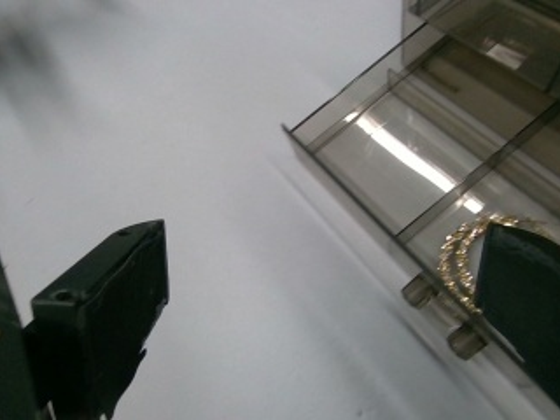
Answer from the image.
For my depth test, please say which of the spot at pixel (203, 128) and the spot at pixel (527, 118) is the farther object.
spot at pixel (203, 128)
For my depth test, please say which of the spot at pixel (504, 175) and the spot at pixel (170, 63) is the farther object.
spot at pixel (170, 63)
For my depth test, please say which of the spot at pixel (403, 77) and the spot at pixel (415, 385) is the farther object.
spot at pixel (403, 77)
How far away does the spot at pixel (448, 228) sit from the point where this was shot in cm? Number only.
17.9
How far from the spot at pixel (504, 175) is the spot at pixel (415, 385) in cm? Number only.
10.7
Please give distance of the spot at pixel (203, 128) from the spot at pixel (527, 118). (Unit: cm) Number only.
18.4
